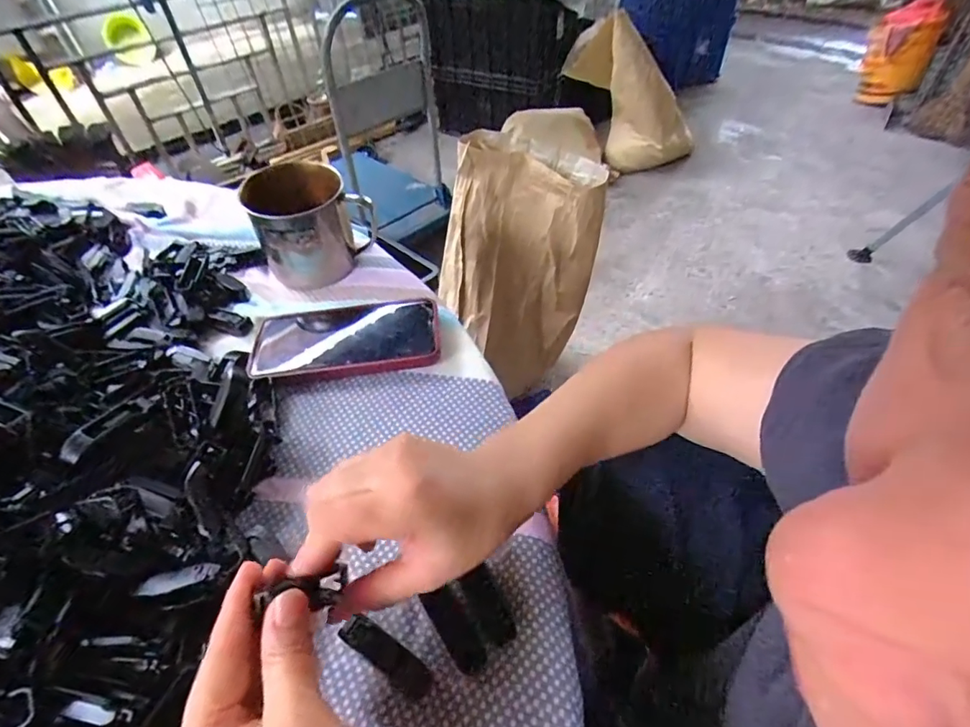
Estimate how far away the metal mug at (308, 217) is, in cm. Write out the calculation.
Edge pixels: (282, 162), (335, 282)
True size across the view ≈ 12.9 cm
Apparent size = √((335 - 282)² + (282 - 162)²) = 131 px
Focal length ≈ 490 px
Depth = focal length · true size / apparent size = 490 · 12.9 / 131 = 48.3 cm
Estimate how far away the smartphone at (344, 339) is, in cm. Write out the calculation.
Edge pixels: (252, 351), (438, 330)
True size across the view ≈ 16.1 cm
Apparent size = √((438 - 252)² + (351 - 330)²) = 187 px
Depth = focal length · true size / apparent size = 490 · 16.1 / 187 = 42.2 cm
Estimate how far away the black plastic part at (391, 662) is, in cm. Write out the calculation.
Edge pixels: (345, 623), (428, 691)
True size across the view ≈ 5.9 cm
Apparent size = √((428 - 345)² + (691 - 623)²) = 107 px
Depth = focal length · true size / apparent size = 490 · 5.9 / 107 = 27.0 cm
